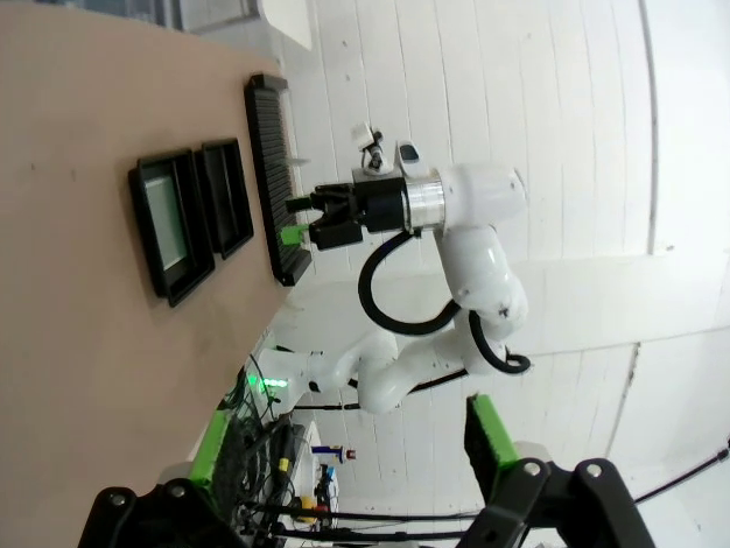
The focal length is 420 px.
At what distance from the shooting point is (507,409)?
2419 millimetres

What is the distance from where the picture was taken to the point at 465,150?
1949 millimetres

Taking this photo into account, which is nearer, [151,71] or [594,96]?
[151,71]

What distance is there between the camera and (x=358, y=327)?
88.43 inches

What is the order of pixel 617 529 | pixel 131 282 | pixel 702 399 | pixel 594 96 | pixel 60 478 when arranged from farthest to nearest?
1. pixel 702 399
2. pixel 594 96
3. pixel 131 282
4. pixel 60 478
5. pixel 617 529

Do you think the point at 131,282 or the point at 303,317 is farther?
the point at 303,317

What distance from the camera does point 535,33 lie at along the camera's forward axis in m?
1.70

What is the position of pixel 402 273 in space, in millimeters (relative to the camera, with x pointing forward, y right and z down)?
(2165, 195, -3)

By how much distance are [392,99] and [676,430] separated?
2.98 m

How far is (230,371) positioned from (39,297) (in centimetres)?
42.3

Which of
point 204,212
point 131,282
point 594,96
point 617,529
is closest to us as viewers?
point 617,529

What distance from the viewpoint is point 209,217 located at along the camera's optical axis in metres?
0.62

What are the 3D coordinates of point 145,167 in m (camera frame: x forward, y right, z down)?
(0.464, -0.273, -0.133)

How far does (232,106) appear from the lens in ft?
2.47

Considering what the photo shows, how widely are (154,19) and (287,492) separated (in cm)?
220.9

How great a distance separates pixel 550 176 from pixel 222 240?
70.53 inches

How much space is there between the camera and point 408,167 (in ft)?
1.78

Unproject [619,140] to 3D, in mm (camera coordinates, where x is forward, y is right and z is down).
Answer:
(1821, 1312, -694)

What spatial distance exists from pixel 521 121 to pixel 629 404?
1.92 meters

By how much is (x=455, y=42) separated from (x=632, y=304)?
1.69 meters

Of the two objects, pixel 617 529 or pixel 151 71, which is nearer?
pixel 617 529

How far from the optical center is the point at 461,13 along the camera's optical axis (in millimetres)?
1716

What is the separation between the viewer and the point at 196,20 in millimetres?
1909
